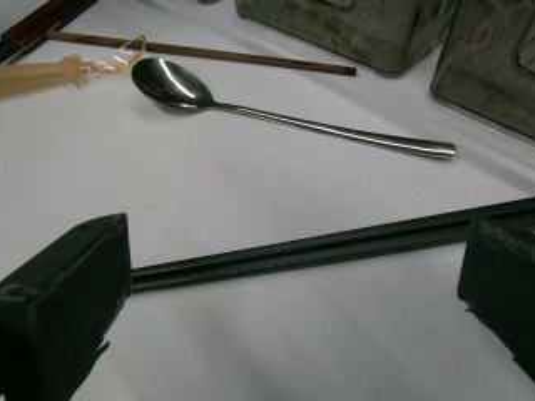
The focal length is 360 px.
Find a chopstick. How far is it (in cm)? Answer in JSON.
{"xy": [438, 229], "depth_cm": 14.6}
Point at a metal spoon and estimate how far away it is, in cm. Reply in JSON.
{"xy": [168, 82], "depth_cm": 20.9}
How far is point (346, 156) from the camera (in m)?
0.179
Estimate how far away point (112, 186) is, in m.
0.183
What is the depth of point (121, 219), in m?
0.081
